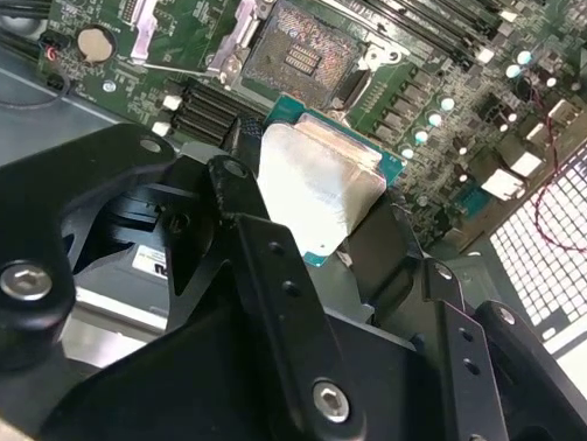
Operator: How far is the point at [225, 179] to the cpu cover at [187, 9] (inches)? Digits only.
Robot: 7.7
Operator: Kindly provide the distance between the point at [293, 273] and the point at [181, 41]. Report lengths in inches. Digits only.
Robot: 9.1
Operator: Depth of the cpu cover at [187, 9] from the viewer (inches)? Digits only.
Robot: 10.2
Operator: The point at [411, 39] — depth (inches)? Digits only.
Robot: 10.6
